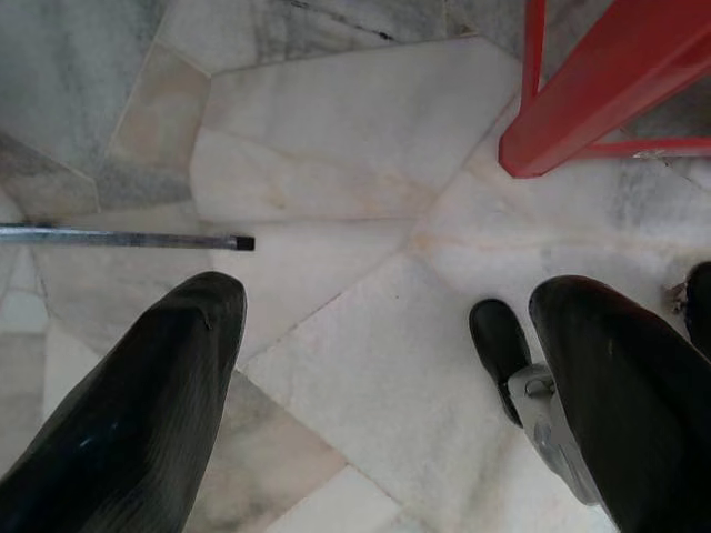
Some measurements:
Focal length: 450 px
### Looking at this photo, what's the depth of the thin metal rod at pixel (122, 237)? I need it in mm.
About 573 mm from the camera.

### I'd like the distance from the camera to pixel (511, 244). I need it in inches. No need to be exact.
About 26 in.

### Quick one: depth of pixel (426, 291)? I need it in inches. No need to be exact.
Roughly 27 in from the viewpoint.

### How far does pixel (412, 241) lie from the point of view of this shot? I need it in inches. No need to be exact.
It's about 27 in away.

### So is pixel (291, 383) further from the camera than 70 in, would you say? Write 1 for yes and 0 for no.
0

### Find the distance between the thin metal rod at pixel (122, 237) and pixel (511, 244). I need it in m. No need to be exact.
They're about 0.53 m apart.

